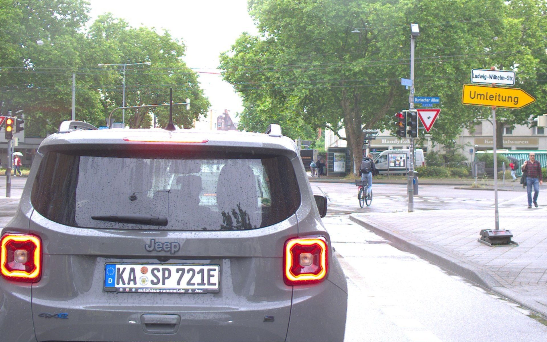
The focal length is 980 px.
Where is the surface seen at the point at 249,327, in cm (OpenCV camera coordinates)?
(-10, 71, 438)

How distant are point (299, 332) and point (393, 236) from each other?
52.9 feet

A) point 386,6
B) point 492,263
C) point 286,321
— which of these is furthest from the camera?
point 386,6

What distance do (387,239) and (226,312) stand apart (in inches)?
619

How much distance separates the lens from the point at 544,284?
11.9m

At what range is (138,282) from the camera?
4.41 m

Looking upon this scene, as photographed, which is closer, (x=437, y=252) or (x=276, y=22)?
(x=437, y=252)

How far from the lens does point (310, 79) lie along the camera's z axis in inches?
2790

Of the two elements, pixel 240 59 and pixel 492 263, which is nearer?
pixel 492 263

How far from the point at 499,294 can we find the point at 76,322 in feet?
27.6

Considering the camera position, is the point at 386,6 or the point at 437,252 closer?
the point at 437,252

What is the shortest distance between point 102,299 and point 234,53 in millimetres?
72142

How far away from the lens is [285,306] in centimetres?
442

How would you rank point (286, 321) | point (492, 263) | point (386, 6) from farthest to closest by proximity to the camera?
point (386, 6), point (492, 263), point (286, 321)

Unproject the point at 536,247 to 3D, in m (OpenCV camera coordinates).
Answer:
(4.37, 1.31, 16.11)

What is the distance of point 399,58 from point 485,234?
56027 mm

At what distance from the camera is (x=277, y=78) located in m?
78.8

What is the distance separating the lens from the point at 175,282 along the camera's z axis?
440 cm

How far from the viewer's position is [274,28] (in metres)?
75.7

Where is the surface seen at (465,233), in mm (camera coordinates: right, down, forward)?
(3833, 1305, 19330)

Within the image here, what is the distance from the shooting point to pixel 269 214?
450 centimetres

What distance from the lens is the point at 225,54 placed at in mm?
76687

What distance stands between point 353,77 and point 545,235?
2396 inches
